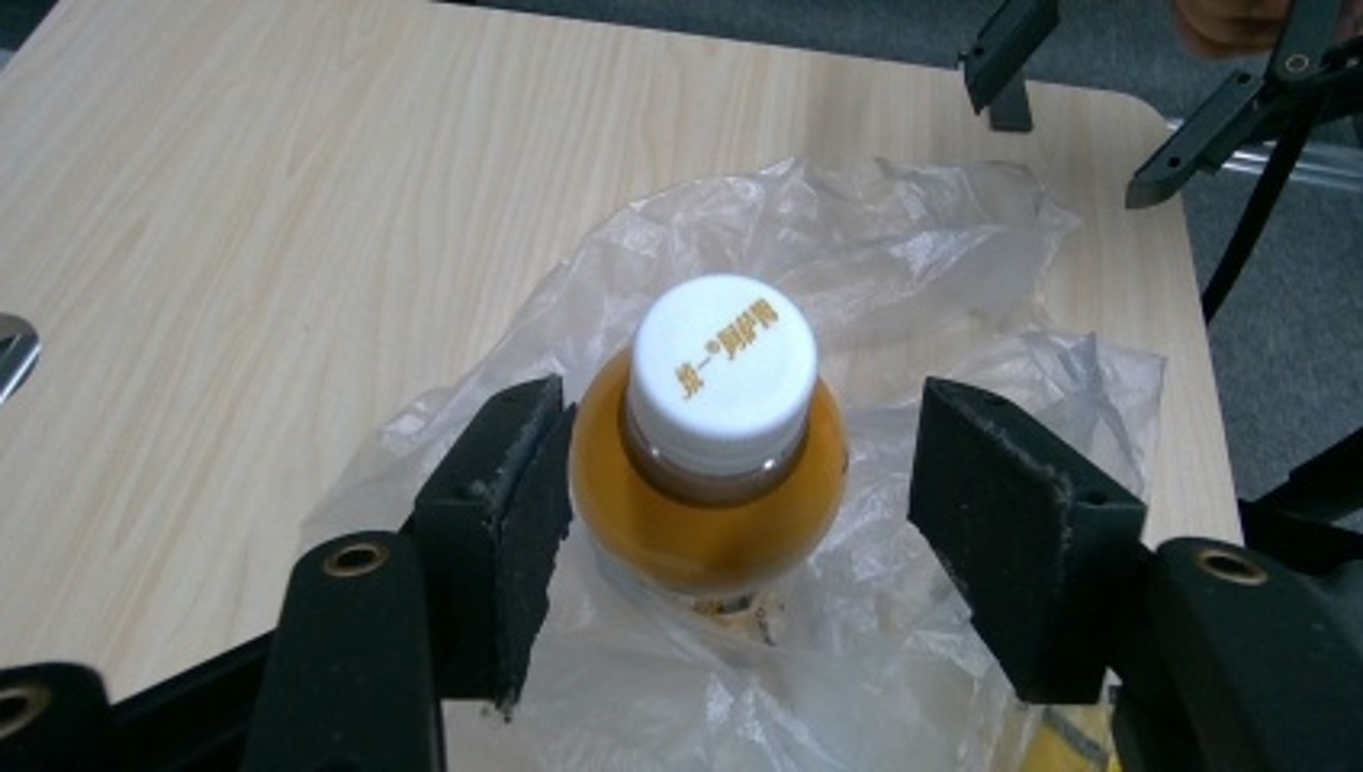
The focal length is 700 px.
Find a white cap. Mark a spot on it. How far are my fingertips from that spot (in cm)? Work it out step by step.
Where the fingertips would meet: pixel (741, 432), depth ≈ 11.4 cm
White cap: pixel (724, 358), depth ≈ 10.9 cm
Forward = object depth - fingertip depth = 10.9 - 11.4 = -0.5 cm
Right of the fingertips ≈ -0.3 cm
Down from the fingertips ≈ -1.2 cm
Distance = √(forward² + right² + down²) = √((-0.5)² + (-0.3)² + (-1.2)²) = 1.3 cm
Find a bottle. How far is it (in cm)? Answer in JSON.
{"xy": [708, 458], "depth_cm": 11.2}
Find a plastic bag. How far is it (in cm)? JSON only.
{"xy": [904, 249], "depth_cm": 28.0}
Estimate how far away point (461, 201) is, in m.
0.331
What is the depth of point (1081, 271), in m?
0.321
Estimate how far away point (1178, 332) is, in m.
0.308
